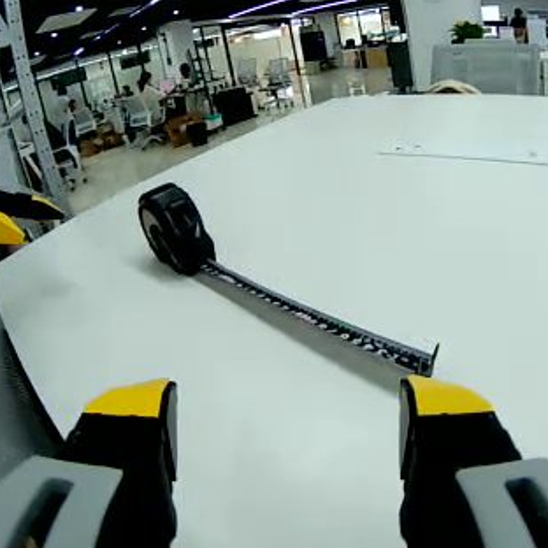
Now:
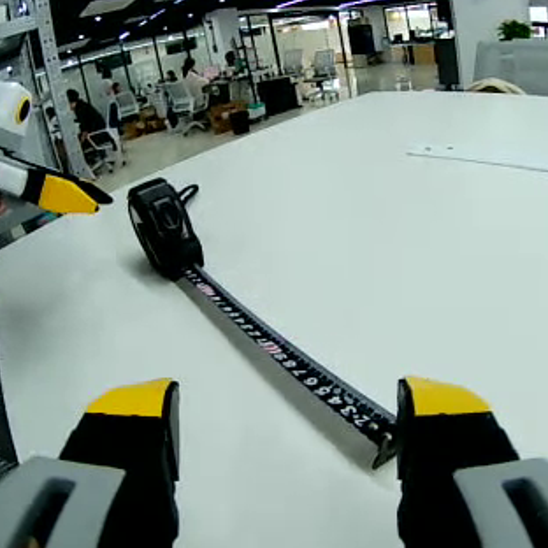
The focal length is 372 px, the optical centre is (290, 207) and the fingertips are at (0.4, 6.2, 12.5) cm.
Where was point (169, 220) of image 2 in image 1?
[186, 219]
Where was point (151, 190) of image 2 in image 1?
[166, 194]
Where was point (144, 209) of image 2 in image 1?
[160, 211]
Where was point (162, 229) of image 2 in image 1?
[179, 228]
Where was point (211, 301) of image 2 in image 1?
[235, 290]
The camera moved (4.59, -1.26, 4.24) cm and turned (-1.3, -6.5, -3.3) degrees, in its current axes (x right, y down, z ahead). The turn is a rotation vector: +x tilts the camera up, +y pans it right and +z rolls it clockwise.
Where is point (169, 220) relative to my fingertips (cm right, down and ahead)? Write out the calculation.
In image 1: (186, 219)
Lens distortion: small
Corrected for the turn = (186, 219) rotated by (1.3, 6.5, 3.3) degrees = (230, 206)
Disparity in x = 230 - 169 = 61 px
Pixels from centre = 230 - 290 = -60 px
Depth = (focal length * move right - pixels from centre * move ahead) / disparity = (372 * 4.59 - (-60) * 4.24) / 61 = (1707.48 - (-254.4)) / 61 = 1961.88 / 61 = 32.2 cm
Right of the camera ≈ -10.8 cm
Down from the camera ≈ 1.1 cm
Offset = (right, down, depth) - fingertips = (-10.8, 1.1, 32.2) - (0.4, 6.2, 12.5) = (-11.2, -5.1, 19.7) cm
Is that point where the fingertips would close? no
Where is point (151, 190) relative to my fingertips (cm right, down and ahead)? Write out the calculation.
In image 1: (166, 194)
Lens distortion: small
Corrected for the turn = (166, 194) rotated by (1.3, 6.5, 3.3) degrees = (212, 180)
Disparity in x = 212 - 151 = 61 px
Pixels from centre = 212 - 290 = -78 px
Depth = (focal length * move right - pixels from centre * move ahead) / disparity = (372 * 4.59 - (-78) * 4.24) / 61 = (1707.48 - (-330.72)) / 61 = 2038.2 / 61 = 33.4 cm
Right of the camera ≈ -13.0 cm
Down from the camera ≈ -1.6 cm
Offset = (right, down, depth) - fingertips = (-13.0, -1.6, 33.4) - (0.4, 6.2, 12.5) = (-13.4, -7.8, 20.9) cm
Is that point where the fingertips would close? no
